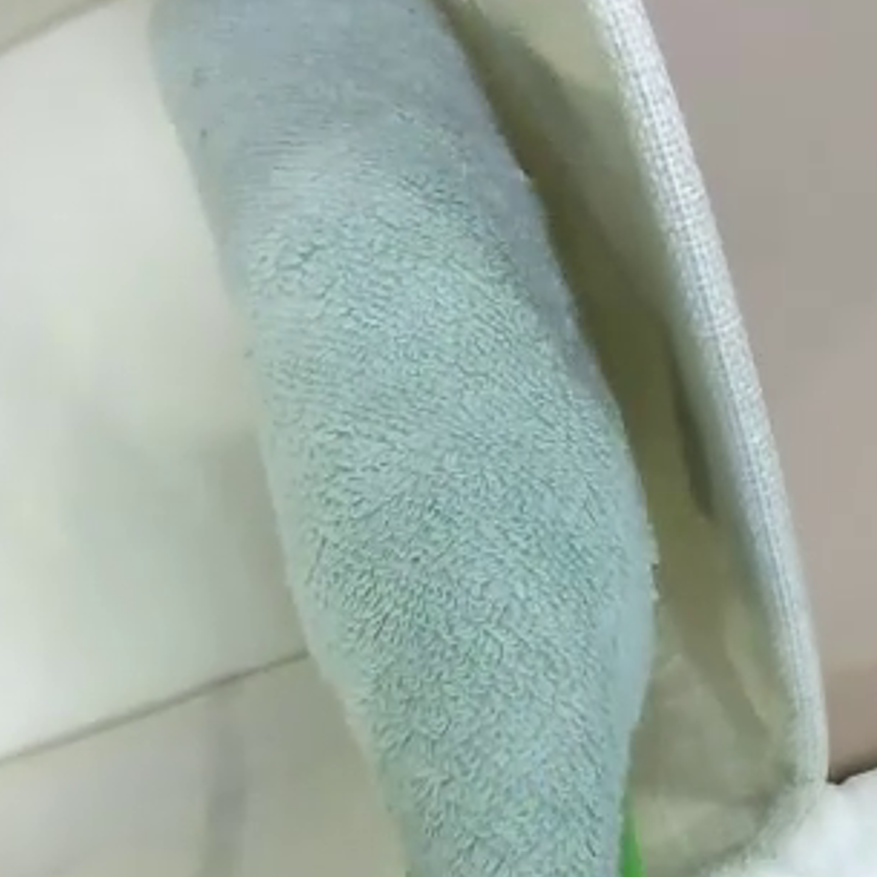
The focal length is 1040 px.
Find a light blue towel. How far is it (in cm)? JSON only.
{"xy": [447, 450], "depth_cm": 12.2}
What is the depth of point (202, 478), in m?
0.28
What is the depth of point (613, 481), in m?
0.13
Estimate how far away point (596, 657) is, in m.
0.12
